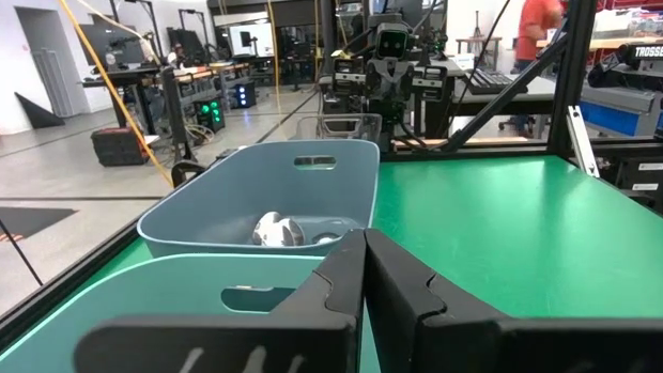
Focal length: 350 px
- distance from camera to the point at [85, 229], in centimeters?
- 240.3cm
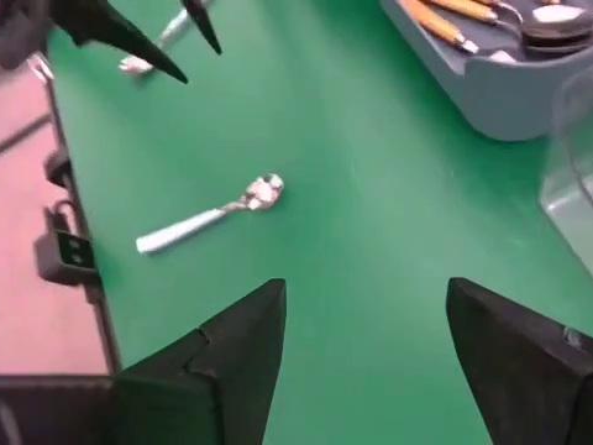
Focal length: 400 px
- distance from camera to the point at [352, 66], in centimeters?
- 40.8cm
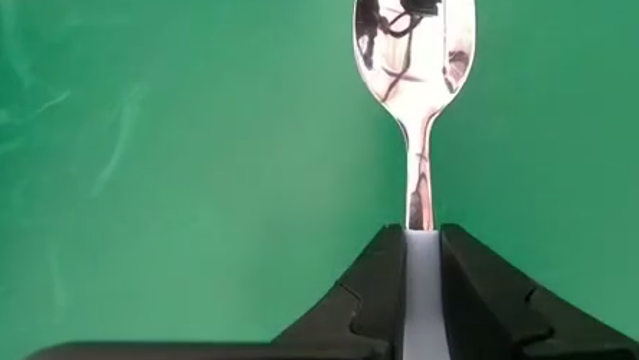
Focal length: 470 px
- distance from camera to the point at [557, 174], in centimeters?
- 14.7cm
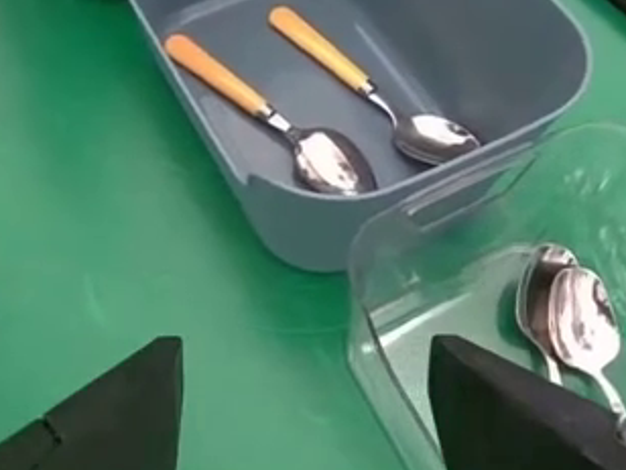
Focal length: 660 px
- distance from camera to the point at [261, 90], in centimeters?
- 45.8cm
